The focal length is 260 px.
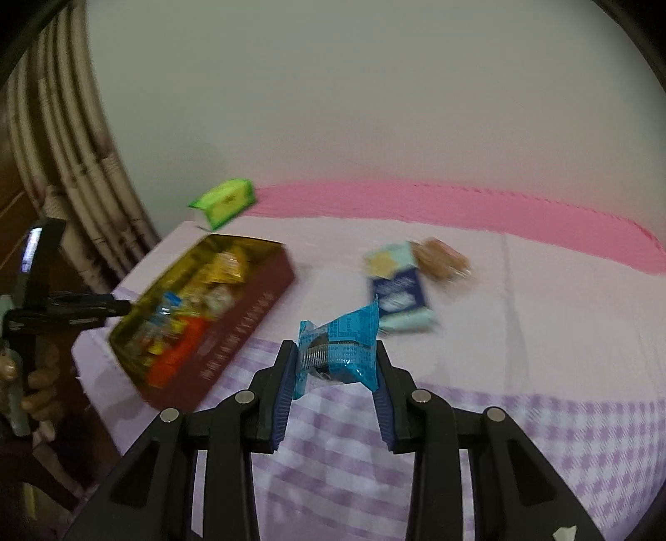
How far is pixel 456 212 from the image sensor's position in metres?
0.368

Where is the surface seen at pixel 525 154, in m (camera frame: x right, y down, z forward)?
(0.357, -0.234, 0.323)

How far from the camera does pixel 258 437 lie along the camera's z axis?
0.063 m

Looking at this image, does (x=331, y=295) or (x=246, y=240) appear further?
(x=246, y=240)

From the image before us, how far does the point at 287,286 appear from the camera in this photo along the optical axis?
307 mm

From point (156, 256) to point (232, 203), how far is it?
21.7cm

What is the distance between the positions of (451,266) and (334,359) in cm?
21.3

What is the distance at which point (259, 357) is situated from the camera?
0.242 metres

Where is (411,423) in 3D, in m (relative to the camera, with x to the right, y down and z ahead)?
(0.025, 0.044, 0.068)

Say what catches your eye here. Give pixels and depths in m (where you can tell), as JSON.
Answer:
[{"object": "tin", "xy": [233, 333], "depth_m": 0.242}, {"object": "blue-wrapped snack", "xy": [338, 348], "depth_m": 0.099}, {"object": "tablecloth", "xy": [582, 444]}]

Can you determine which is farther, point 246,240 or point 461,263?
point 246,240

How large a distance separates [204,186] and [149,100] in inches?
14.62

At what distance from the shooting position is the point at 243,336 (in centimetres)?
25.4

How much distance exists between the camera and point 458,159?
39.6 cm

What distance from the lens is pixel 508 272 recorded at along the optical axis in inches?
10.18

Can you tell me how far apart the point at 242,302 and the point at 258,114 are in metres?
0.454

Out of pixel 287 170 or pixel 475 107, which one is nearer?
pixel 475 107

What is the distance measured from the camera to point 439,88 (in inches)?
12.41
